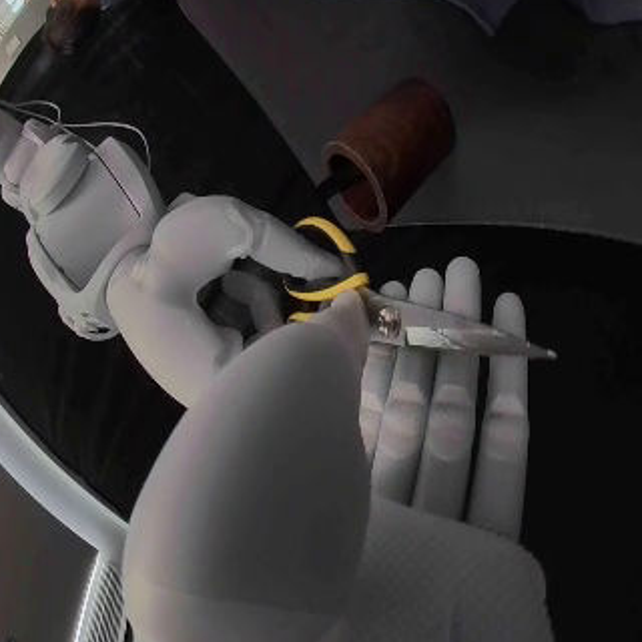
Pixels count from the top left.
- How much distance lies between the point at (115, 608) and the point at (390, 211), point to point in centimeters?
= 159.0
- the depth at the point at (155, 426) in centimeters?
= 98.7
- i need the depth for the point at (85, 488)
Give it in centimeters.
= 87.2
